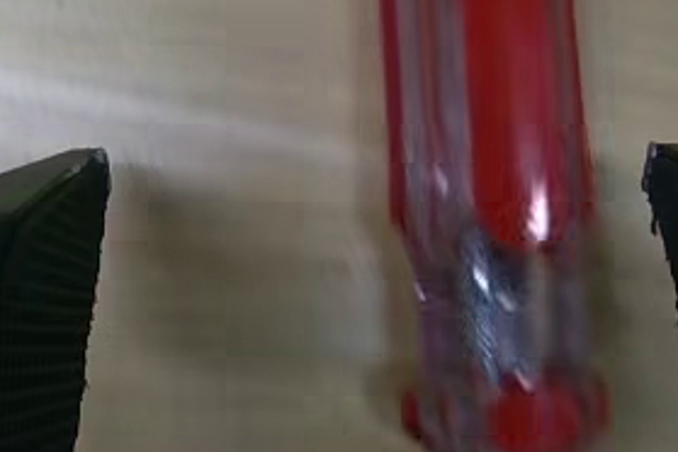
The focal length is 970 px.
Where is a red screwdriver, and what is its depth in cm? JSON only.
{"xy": [484, 98], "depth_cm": 10.9}
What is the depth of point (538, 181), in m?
0.107
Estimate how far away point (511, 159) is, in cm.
10.7
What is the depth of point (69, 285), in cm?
9.0
